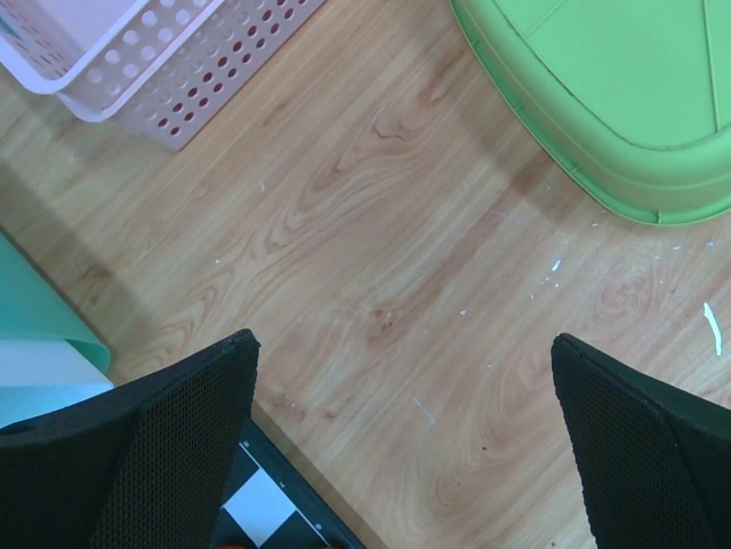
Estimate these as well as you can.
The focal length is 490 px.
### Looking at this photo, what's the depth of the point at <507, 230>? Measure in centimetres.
about 33 centimetres

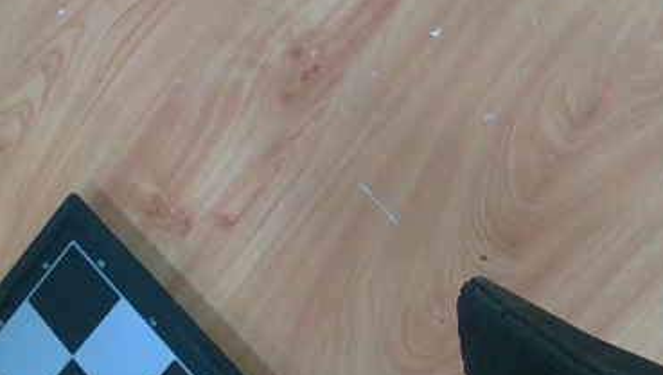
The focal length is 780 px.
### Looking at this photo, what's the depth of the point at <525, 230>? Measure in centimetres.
about 30 centimetres

